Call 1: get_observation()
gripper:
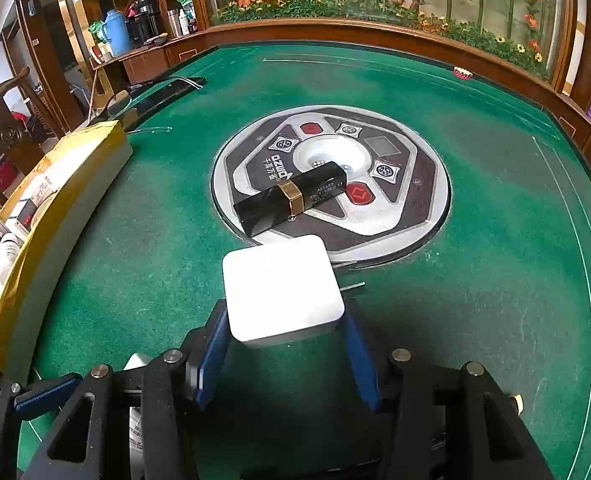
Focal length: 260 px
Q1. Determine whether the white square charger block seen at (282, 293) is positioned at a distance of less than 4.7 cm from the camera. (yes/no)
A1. no

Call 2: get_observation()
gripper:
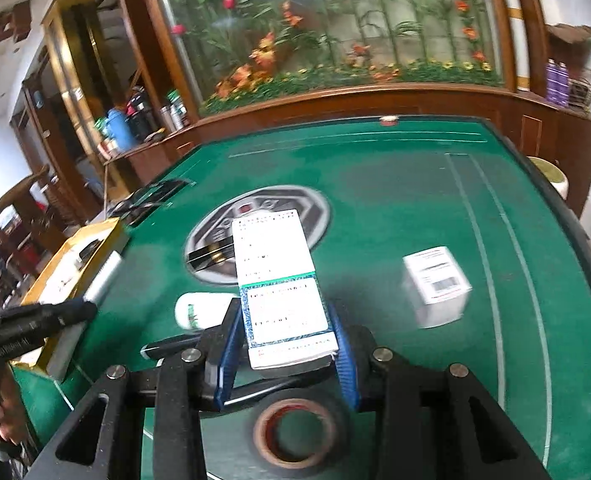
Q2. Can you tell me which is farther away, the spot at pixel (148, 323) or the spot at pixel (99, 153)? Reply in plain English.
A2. Looking at the spot at pixel (148, 323) and the spot at pixel (99, 153), the one further back is the spot at pixel (99, 153).

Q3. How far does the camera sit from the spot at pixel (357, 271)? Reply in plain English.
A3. From where the picture was taken, the spot at pixel (357, 271) is about 22.6 cm away.

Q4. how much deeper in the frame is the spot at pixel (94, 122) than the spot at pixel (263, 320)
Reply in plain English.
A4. With the spot at pixel (263, 320) set to zero depth, the spot at pixel (94, 122) sits at 139.9 cm.

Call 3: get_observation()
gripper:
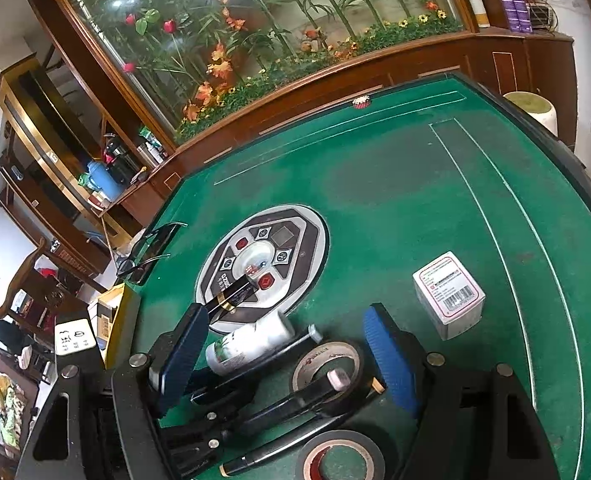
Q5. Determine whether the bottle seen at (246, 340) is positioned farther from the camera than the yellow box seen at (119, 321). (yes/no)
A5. no

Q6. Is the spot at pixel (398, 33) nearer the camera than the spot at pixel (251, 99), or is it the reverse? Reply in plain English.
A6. Out of the spot at pixel (398, 33) and the spot at pixel (251, 99), closest to the camera is the spot at pixel (398, 33).

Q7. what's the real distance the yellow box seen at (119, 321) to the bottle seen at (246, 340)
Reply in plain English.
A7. The direct distance between the yellow box seen at (119, 321) and the bottle seen at (246, 340) works out to 26.5 cm.

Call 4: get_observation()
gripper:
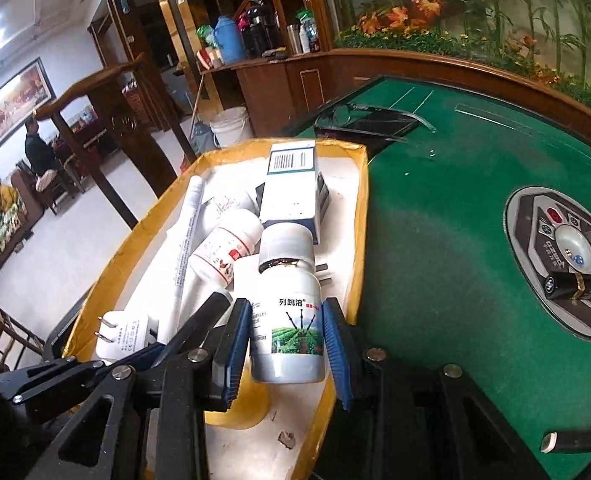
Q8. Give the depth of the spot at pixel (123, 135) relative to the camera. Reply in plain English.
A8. In camera coordinates, the spot at pixel (123, 135) has a depth of 57.8 cm.

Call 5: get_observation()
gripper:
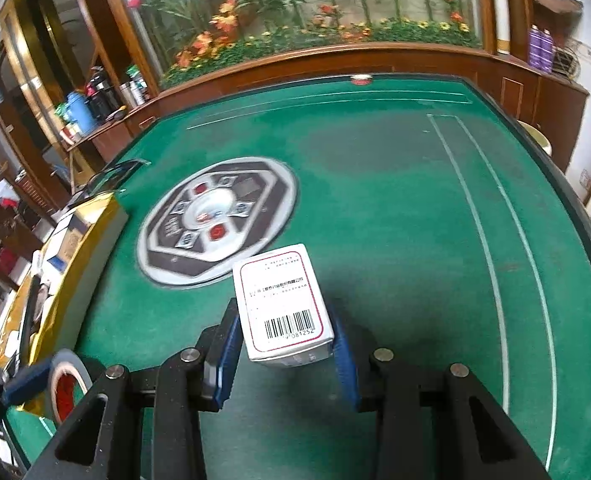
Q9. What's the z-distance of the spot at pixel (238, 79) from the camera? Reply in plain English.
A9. Measured from the camera, the spot at pixel (238, 79) is 106.9 cm away.

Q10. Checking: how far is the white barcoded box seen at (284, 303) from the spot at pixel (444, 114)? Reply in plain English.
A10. The distance of the white barcoded box seen at (284, 303) from the spot at pixel (444, 114) is about 37.1 cm.

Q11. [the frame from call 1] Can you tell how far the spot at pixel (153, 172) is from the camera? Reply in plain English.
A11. Seen from the camera, the spot at pixel (153, 172) lies at a depth of 20.4 cm.

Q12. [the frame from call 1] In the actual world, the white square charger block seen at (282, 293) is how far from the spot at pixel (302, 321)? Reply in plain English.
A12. From the white square charger block seen at (282, 293) to the spot at pixel (302, 321) it is 1.5 cm.

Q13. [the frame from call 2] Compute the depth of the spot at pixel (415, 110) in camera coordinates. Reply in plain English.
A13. From the lens, the spot at pixel (415, 110) is about 100.2 cm away.

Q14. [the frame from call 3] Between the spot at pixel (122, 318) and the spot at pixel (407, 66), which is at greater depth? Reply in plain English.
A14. Given the spot at pixel (122, 318) and the spot at pixel (407, 66), the farther one from the lens is the spot at pixel (407, 66).

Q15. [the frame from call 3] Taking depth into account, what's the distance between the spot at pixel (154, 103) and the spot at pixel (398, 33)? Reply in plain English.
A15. The Euclidean distance from the spot at pixel (154, 103) to the spot at pixel (398, 33) measures 138.4 cm.

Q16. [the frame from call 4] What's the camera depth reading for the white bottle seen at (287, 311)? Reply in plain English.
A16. The depth of the white bottle seen at (287, 311) is 10.6 cm.

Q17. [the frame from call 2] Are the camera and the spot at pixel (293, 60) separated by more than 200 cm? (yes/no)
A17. no

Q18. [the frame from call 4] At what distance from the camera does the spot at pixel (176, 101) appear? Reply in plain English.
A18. From the lens, the spot at pixel (176, 101) is about 286.7 cm away.

